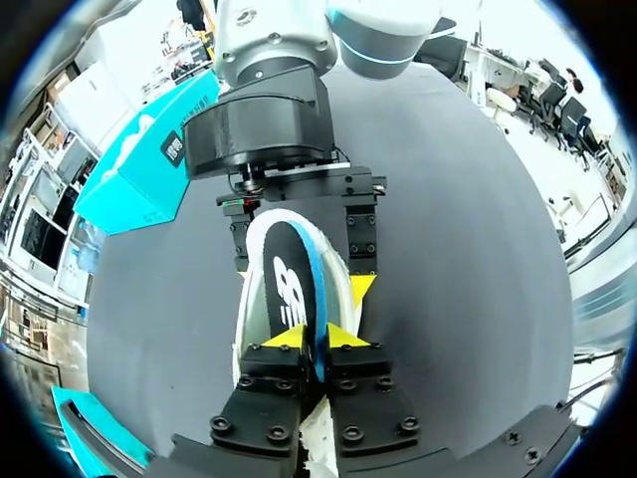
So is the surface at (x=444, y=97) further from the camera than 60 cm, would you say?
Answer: No
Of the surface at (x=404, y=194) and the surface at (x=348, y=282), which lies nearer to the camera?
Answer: surface at (x=348, y=282)
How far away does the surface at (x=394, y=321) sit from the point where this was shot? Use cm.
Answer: 18.6
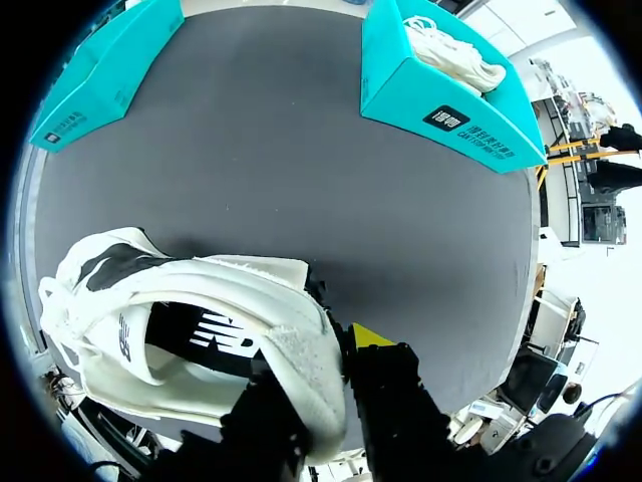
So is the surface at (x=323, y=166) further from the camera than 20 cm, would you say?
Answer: Yes
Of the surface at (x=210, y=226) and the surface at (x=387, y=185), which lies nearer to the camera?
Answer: surface at (x=210, y=226)
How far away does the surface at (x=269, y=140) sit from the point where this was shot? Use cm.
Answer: 24.1
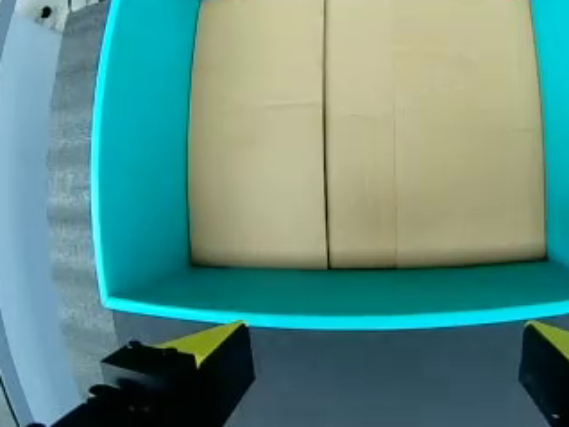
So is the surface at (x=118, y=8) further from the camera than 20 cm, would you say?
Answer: Yes
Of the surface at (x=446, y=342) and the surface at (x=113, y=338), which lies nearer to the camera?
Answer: surface at (x=446, y=342)
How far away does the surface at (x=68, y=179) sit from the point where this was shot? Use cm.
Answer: 44.5
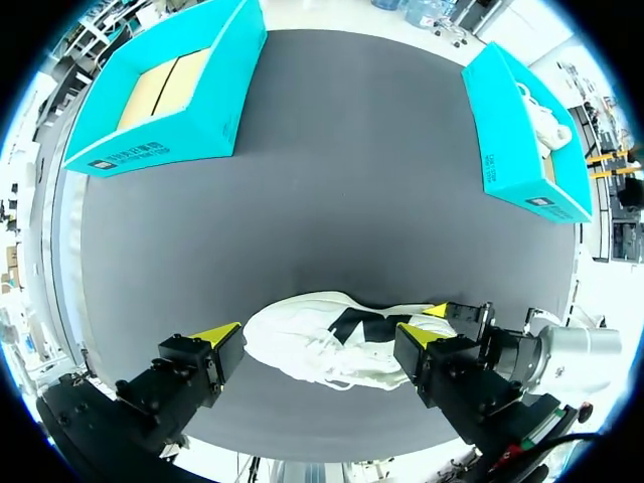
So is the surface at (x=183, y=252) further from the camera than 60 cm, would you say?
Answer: No
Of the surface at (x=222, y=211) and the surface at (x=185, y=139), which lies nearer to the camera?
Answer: surface at (x=185, y=139)
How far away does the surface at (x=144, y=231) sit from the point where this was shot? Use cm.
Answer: 27.9
